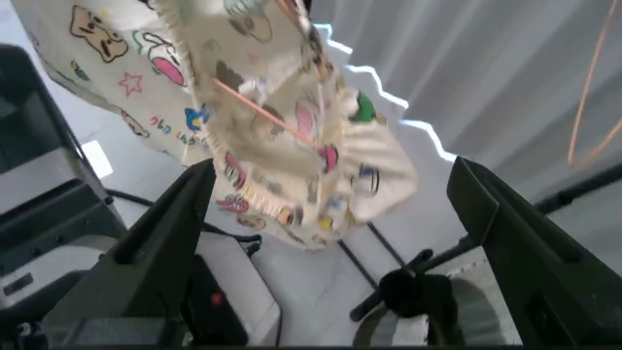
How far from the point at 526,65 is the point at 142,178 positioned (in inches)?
53.28

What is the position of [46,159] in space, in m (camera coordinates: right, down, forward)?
(-0.322, -0.020, 0.380)

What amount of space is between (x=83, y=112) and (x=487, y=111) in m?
1.558

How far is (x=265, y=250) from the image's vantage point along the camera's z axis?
1113 millimetres

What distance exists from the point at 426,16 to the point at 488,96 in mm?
375

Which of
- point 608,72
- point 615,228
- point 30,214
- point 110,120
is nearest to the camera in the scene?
point 30,214

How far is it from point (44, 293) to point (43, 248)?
0.054 meters

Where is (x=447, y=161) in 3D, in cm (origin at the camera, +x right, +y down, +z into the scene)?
(62.4, -6.5, 141.1)

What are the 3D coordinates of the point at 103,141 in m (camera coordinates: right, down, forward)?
(-0.788, -0.134, 1.198)

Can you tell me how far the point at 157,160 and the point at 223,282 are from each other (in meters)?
0.620

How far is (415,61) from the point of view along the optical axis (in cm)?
130.1

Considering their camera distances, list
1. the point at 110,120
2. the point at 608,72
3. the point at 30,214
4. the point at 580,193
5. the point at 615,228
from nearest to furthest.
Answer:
1. the point at 30,214
2. the point at 580,193
3. the point at 608,72
4. the point at 615,228
5. the point at 110,120

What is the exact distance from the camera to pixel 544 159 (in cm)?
105.9

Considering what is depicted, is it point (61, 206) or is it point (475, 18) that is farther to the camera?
point (475, 18)

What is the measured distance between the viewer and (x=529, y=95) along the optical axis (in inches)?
39.68

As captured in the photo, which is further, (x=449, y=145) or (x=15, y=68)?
(x=449, y=145)

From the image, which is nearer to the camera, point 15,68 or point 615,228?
point 15,68

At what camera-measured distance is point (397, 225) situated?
1254mm

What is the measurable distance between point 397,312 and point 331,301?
0.414m

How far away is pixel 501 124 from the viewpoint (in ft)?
3.724

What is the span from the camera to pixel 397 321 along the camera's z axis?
0.739m

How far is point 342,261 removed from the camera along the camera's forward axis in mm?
1149

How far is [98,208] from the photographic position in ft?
1.268
